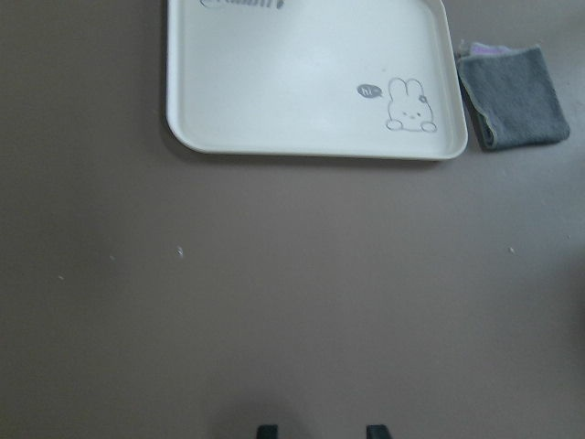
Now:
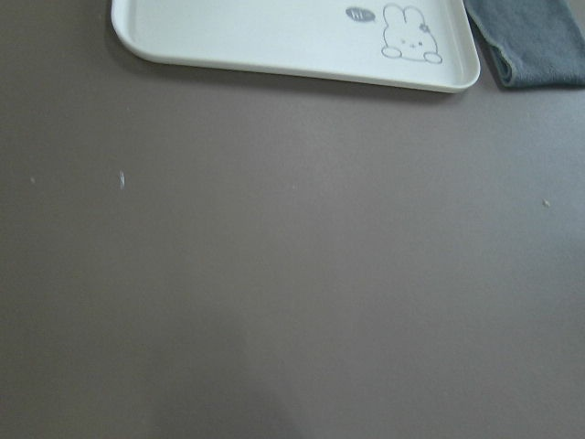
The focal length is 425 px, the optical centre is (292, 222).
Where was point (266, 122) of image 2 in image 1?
[292, 197]
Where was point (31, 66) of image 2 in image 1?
[103, 160]
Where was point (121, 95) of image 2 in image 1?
[176, 182]
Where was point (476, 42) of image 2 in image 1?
[466, 109]
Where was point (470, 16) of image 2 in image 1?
[462, 85]
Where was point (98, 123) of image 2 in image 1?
[161, 209]
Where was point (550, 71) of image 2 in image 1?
[527, 135]
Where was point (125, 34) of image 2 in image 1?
[177, 127]
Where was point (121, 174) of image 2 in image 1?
[179, 248]
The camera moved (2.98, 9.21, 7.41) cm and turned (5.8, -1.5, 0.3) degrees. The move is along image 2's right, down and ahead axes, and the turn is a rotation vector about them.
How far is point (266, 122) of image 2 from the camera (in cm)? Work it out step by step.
In image 1: (292, 197)
Lens distortion: small
With the camera's turn undone = (292, 197) rotated by (-5.8, 1.5, -0.3) degrees = (303, 240)
Shift in y = 240 - 122 = 118 px
Pixels from centre = 240 - 222 = 18 px
Depth = (focal length * move down - pixels from centre * move ahead) / shift = (425 * 9.21 - 18 * 7.41) / 118 = (3914.25 - 133.38) / 118 = 3780.87 / 118 = 32.0 cm
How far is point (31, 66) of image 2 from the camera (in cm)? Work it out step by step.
In image 1: (103, 160)
Lens distortion: small
With the camera's turn undone = (103, 160) rotated by (-5.8, 1.5, -0.3) degrees = (118, 205)
Shift in y = 205 - 66 = 139 px
Pixels from centre = 205 - 222 = -17 px
Depth = (focal length * move down - pixels from centre * move ahead) / shift = (425 * 9.21 - (-17) * 7.41) / 139 = (3914.25 - (-125.97)) / 139 = 4040.22 / 139 = 29.1 cm
